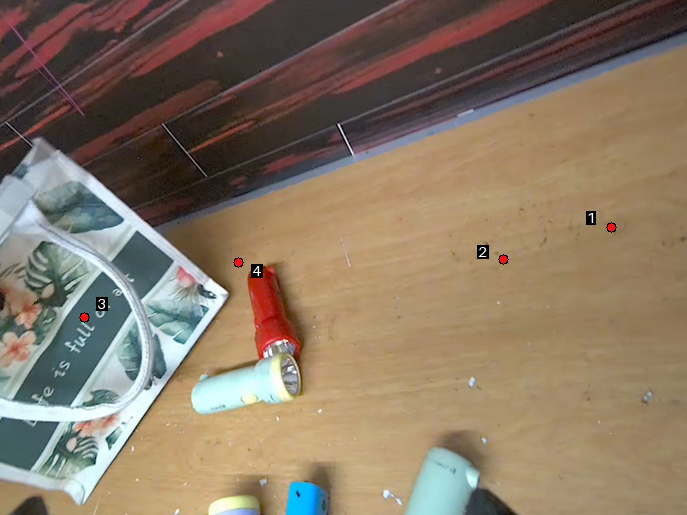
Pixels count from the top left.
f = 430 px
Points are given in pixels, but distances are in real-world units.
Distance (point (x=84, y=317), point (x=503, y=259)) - 0.421 m.
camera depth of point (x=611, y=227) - 0.436 m.
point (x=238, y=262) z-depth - 0.583 m.
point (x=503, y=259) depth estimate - 0.454 m.
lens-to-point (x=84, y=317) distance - 0.405 m.
